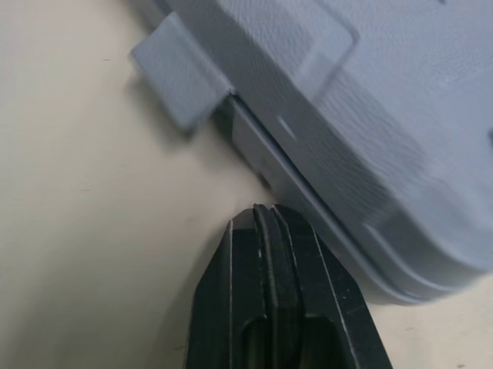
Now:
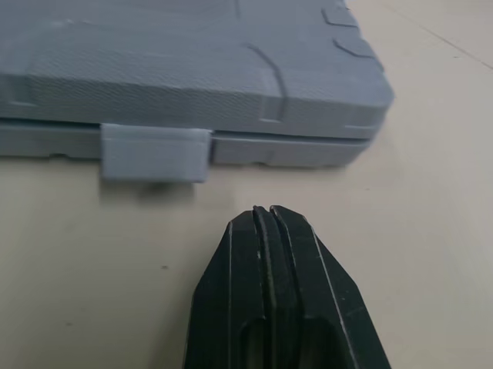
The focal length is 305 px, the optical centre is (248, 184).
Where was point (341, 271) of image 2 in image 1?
on the gripper
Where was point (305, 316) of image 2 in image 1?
on the gripper
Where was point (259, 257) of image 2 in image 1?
on the gripper
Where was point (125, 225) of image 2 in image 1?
hidden
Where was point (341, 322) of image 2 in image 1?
on the gripper
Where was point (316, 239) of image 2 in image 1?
on the gripper
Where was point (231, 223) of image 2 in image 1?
on the gripper
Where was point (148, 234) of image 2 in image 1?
hidden
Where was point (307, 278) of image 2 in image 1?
on the gripper
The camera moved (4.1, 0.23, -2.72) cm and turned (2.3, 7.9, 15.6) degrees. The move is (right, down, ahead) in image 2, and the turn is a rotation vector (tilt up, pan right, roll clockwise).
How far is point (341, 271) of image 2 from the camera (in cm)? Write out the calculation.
Match in image 1: it moves with the camera, so can't triangulate
Depth ≈ 6.5 cm
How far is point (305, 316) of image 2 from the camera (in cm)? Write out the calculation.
Match in image 1: it moves with the camera, so can't triangulate
Depth ≈ 5.5 cm
